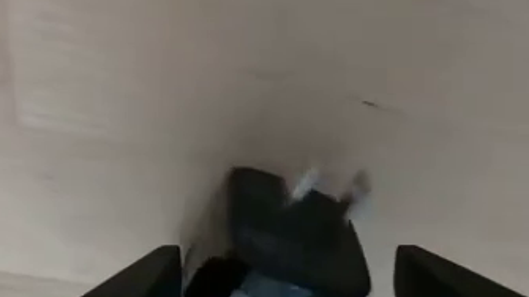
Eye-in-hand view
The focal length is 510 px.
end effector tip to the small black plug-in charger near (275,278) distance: 1.5 centimetres
